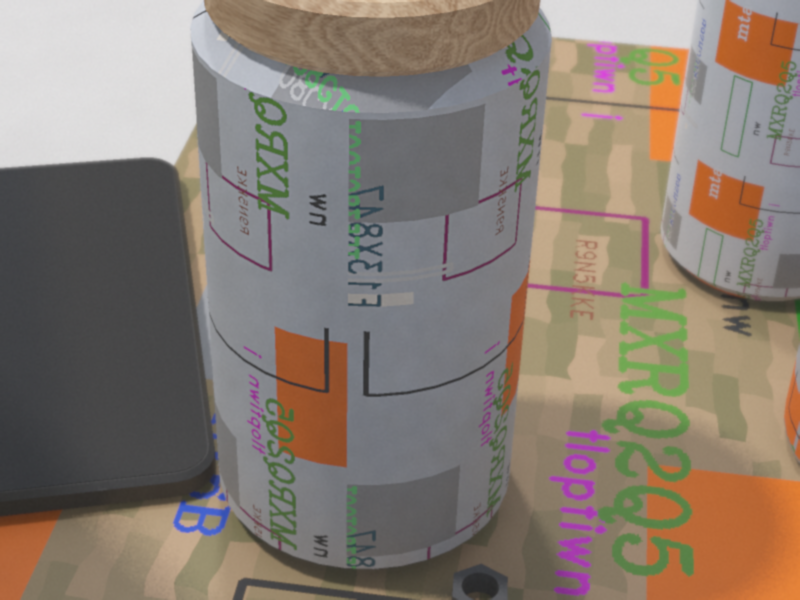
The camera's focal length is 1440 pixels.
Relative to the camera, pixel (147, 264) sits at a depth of forty-four centimetres.
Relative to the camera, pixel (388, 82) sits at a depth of twenty-seven centimetres.
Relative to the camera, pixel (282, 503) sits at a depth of thirty-four centimetres.
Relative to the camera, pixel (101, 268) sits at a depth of forty-four centimetres.
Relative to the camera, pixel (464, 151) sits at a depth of twenty-eight centimetres.
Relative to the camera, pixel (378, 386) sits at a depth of thirty-one centimetres.
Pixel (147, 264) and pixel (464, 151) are eighteen centimetres apart.
